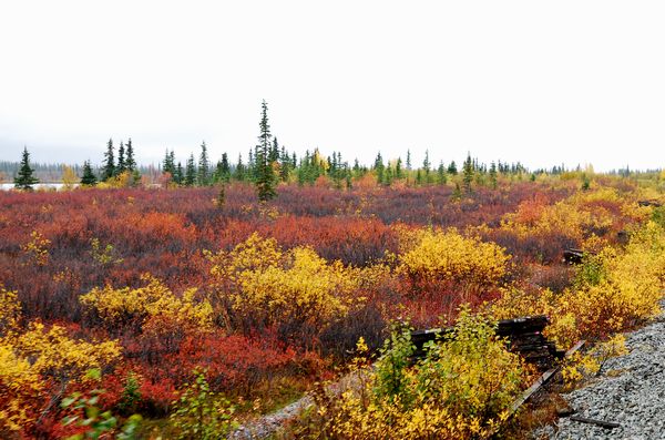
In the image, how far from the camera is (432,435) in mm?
4773

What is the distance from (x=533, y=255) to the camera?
15477 mm

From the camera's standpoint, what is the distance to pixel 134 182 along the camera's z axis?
52312mm

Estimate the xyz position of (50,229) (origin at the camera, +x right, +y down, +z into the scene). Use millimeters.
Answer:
(-10074, 356, 15242)

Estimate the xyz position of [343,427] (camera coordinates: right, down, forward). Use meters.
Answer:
(0.12, 2.38, 4.89)

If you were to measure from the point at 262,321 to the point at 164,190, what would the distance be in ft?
93.5

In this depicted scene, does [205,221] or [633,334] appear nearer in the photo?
[633,334]

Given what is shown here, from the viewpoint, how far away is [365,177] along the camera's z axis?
58.6 m

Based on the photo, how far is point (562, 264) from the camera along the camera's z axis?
1466cm

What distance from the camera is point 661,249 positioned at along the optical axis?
13875mm

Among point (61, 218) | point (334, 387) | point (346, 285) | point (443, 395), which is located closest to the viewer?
point (443, 395)

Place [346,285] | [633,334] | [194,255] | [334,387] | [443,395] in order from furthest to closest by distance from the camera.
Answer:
[194,255]
[346,285]
[633,334]
[334,387]
[443,395]

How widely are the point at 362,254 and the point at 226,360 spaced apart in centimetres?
719

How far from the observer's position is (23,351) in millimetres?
6371

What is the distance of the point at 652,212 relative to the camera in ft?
75.8

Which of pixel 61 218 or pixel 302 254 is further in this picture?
pixel 61 218

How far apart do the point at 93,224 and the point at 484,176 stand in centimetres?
5219

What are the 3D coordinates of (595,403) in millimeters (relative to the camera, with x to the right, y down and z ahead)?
(3489, 2438, 5656)

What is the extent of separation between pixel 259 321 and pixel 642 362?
6.49m

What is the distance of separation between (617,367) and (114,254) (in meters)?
13.0

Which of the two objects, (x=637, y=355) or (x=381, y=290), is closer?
(x=637, y=355)

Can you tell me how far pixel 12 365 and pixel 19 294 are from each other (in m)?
4.57

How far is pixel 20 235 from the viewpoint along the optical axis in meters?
14.9
